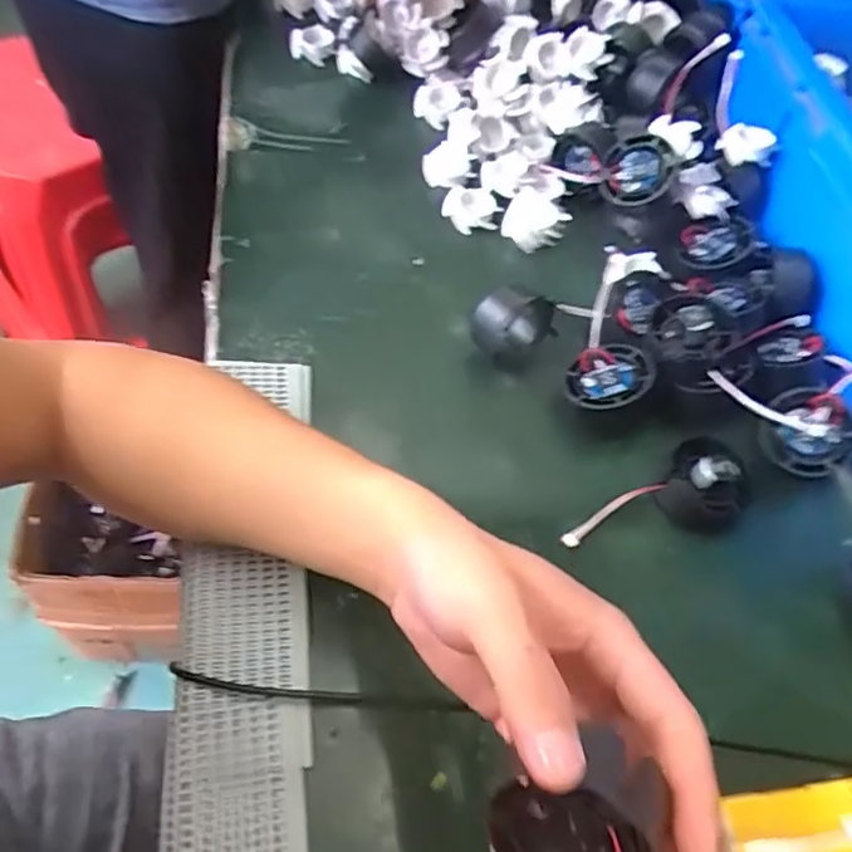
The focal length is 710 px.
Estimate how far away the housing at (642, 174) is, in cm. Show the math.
Edge pixels: (602, 169), (675, 169)
Real span ≈ 5.1 cm
Span in pixels = 675 − 602 = 73 px
Depth = focal length × real span ÷ span in pixels = 710 × 5.1 ÷ 73 = 49.6 cm
